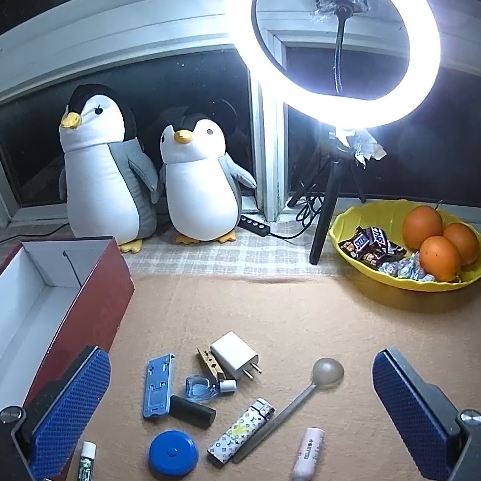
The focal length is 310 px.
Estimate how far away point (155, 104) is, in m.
0.505
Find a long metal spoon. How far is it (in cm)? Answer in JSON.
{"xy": [327, 372], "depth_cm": 32.9}
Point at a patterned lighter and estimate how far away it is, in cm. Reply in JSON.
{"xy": [257, 415], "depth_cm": 29.3}
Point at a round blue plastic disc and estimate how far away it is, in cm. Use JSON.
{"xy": [172, 452], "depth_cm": 26.1}
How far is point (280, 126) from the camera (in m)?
0.474
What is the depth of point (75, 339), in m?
0.298
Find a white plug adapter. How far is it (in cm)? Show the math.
Position in the image: (228, 349)
Opposite edges: (221, 337), (253, 376)
Apparent size = √((253 − 221)² + (376 − 337)²) = 50 px
True size ≈ 5.9 cm
Distance = focal length × true size / apparent size = 310 × 5.9 / 50 = 36.6 cm
